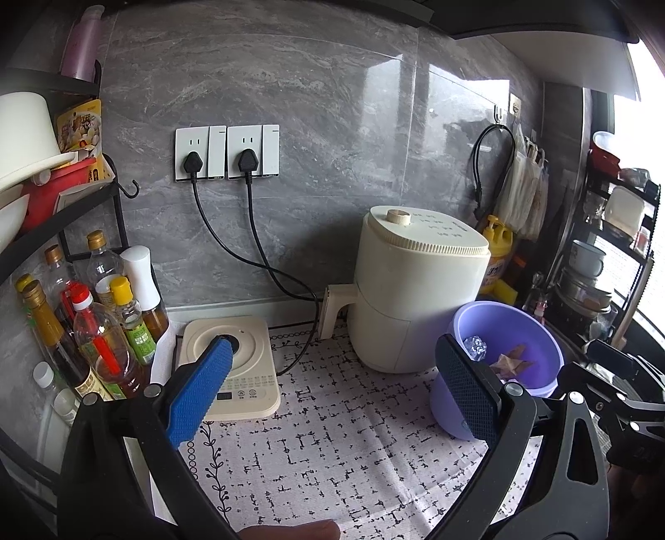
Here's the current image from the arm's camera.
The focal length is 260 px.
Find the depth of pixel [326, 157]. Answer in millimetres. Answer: About 430 millimetres from the camera.
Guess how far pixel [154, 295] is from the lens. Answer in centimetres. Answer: That's 37.1 centimetres.
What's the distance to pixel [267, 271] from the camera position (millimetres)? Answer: That's 497 millimetres.
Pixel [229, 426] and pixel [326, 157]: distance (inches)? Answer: I'd say 18.8 inches.
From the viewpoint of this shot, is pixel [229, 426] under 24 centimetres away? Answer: No.
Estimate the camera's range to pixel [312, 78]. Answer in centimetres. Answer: 34.9 centimetres, roughly.
